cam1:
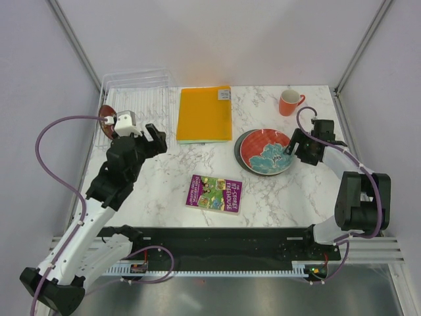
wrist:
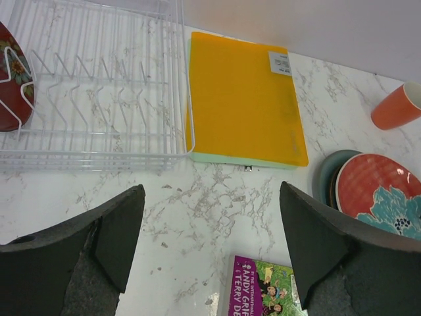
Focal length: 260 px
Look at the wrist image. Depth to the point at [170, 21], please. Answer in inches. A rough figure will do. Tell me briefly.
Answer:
It's roughly 23 inches from the lens.
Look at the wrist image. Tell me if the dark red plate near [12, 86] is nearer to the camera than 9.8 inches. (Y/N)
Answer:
N.
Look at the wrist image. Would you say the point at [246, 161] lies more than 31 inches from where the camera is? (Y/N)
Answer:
N.
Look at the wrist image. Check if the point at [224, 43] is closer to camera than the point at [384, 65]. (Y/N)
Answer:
Y.
